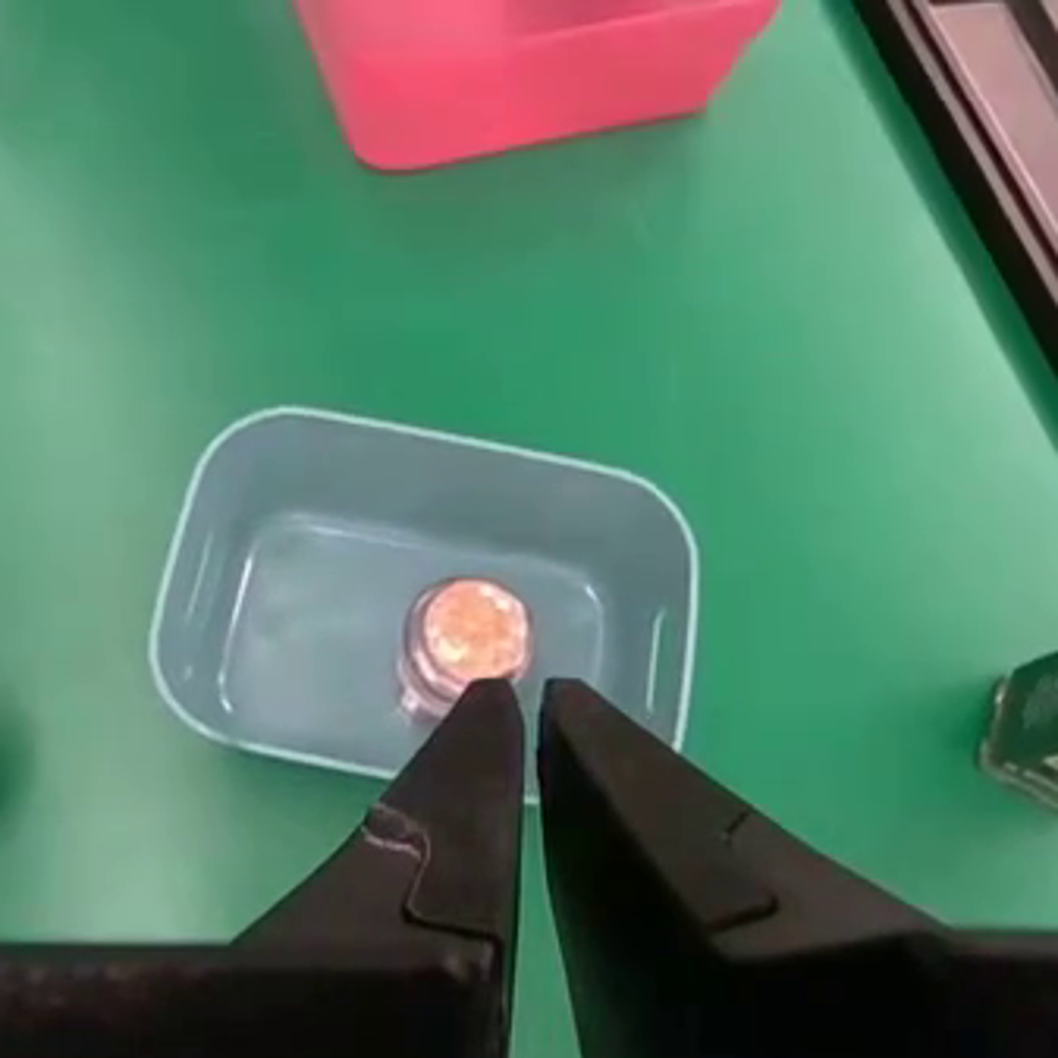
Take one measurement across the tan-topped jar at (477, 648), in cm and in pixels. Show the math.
True span ≈ 3.8 cm
Edges: (403, 648), (532, 648)
Apparent span = 532 − 403 = 129 px
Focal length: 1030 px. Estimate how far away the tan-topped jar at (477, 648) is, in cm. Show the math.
Distance = focal length × true span / apparent span = 1030 × 3.8 / 129 = 30.3 cm
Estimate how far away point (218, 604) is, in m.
0.34
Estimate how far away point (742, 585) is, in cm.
37.9
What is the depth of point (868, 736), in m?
0.36
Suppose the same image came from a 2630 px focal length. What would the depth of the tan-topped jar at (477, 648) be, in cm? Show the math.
Distance = focal length × true span / apparent span = 2630 × 3.8 / 129 = 77.5 cm
